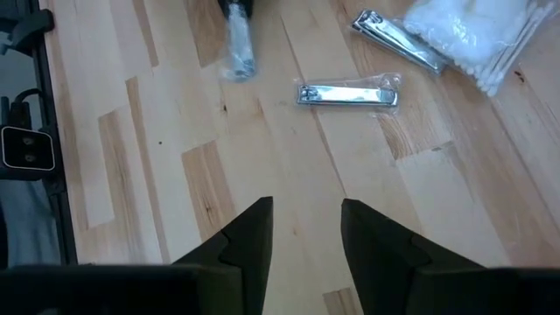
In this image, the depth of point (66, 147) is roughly 310 mm.
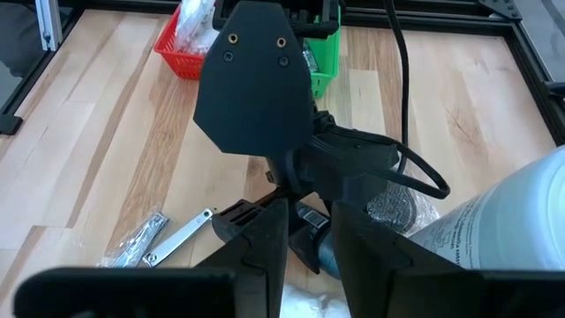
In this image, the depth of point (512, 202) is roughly 114 mm.
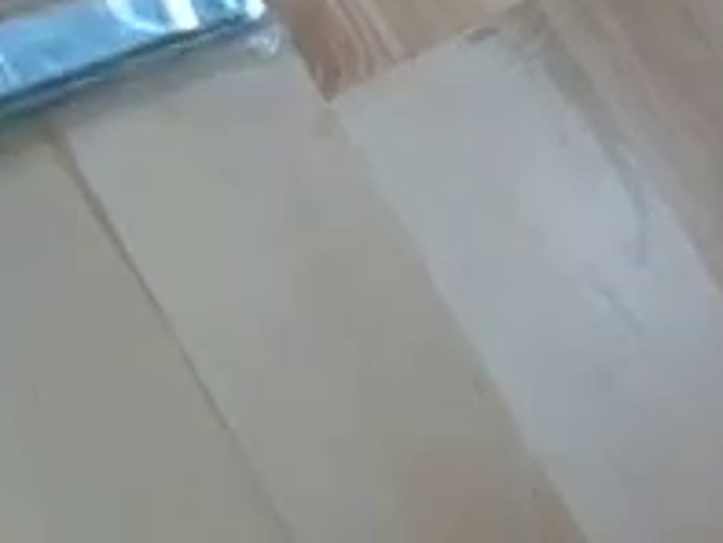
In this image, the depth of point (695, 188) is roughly 214 mm.
